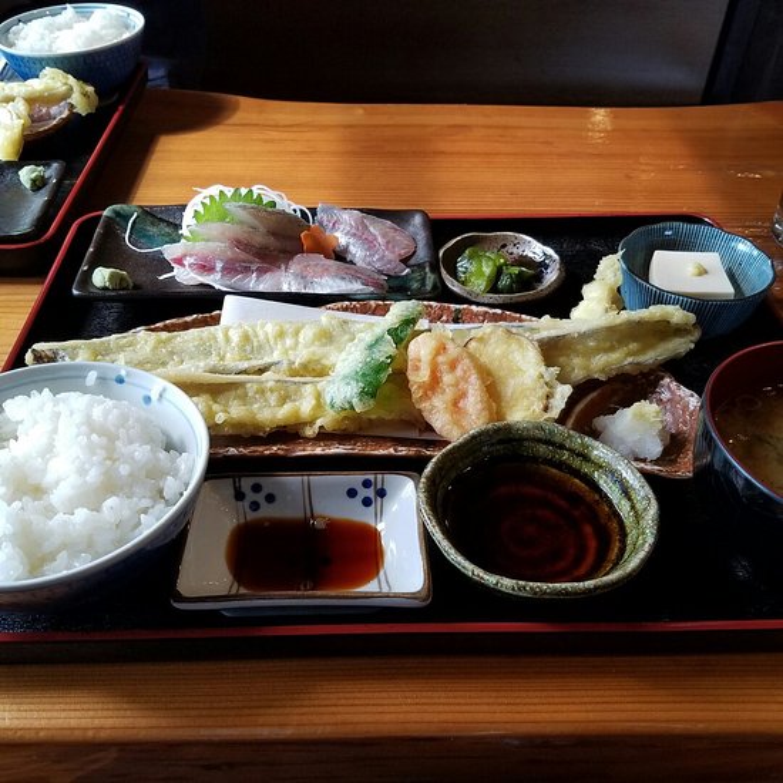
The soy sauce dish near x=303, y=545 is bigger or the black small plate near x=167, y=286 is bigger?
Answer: The black small plate.
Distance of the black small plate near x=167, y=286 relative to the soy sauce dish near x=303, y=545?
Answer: 197 mm.
